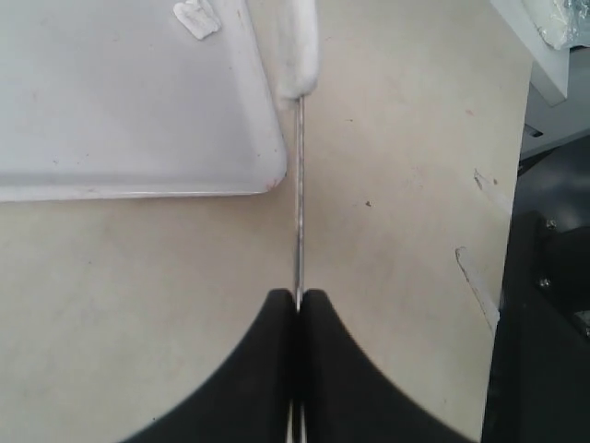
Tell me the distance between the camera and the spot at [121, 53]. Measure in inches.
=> Around 10.3 inches
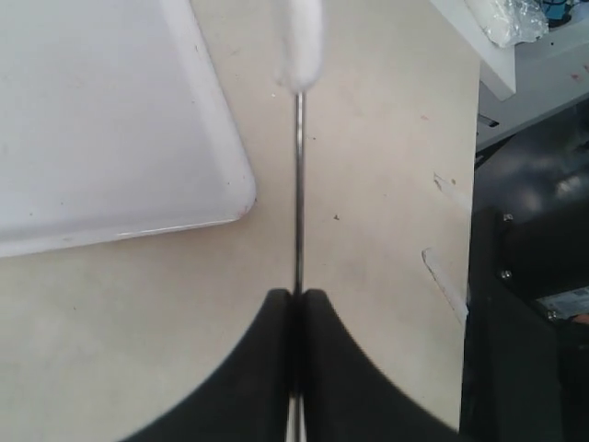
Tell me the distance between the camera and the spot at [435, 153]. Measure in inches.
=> Around 19.1 inches
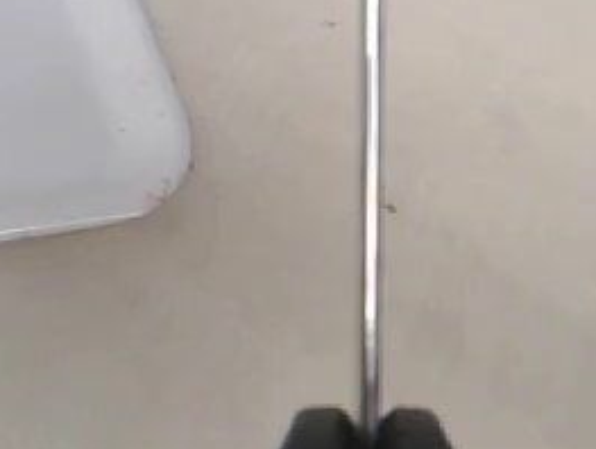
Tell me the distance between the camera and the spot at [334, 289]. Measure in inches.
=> Around 13.1 inches
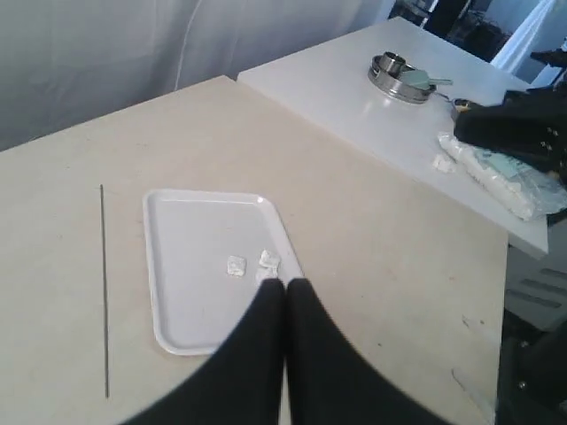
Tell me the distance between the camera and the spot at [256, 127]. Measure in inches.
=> Around 35.0 inches
